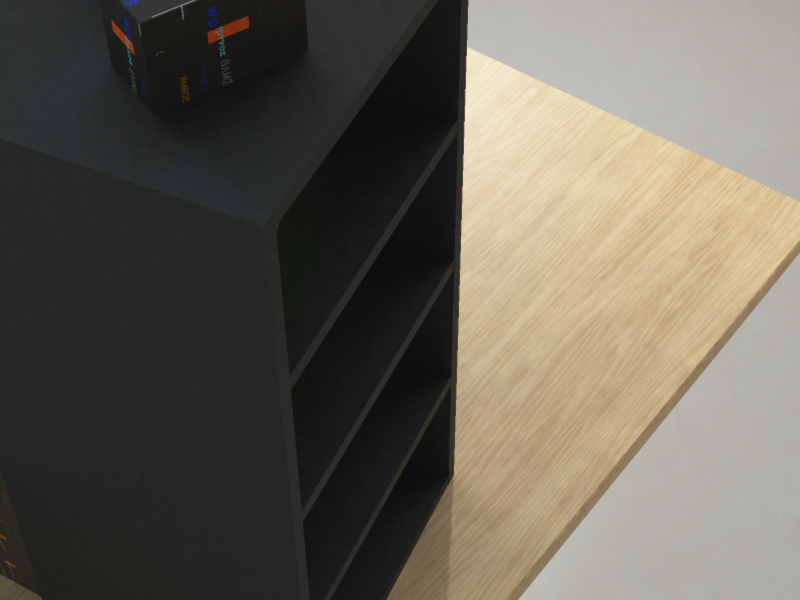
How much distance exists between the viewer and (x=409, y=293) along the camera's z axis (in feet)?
4.831

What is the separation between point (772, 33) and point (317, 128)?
244.6 centimetres

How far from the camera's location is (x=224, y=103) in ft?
3.704

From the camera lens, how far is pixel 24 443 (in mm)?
1404

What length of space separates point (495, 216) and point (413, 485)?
1.440ft

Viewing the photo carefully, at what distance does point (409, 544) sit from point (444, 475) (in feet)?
0.317

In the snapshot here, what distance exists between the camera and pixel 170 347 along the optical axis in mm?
1197

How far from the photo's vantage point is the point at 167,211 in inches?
42.58

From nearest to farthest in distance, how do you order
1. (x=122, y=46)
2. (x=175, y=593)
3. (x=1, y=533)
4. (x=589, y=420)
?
(x=122, y=46) < (x=175, y=593) < (x=1, y=533) < (x=589, y=420)

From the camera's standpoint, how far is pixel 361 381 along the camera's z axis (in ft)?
4.605

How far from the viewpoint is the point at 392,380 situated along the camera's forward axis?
1.626 meters

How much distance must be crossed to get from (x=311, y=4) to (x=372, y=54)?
0.074 m

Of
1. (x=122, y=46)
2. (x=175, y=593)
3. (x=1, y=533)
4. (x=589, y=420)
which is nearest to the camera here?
(x=122, y=46)

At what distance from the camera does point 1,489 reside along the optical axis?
1.540 meters

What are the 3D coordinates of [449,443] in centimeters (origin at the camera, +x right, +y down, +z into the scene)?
(5.2, 15.2, 171.2)

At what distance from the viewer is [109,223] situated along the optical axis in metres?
1.120

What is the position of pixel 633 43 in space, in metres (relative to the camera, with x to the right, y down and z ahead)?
(0.484, -0.532, 3.350)

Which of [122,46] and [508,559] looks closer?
[122,46]

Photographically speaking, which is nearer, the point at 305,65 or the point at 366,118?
the point at 305,65

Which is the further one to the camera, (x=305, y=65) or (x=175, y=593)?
(x=175, y=593)

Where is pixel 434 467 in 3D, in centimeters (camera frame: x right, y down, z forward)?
(3.7, 18.2, 175.5)

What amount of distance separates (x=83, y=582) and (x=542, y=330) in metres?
0.642

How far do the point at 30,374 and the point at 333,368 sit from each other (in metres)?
0.262
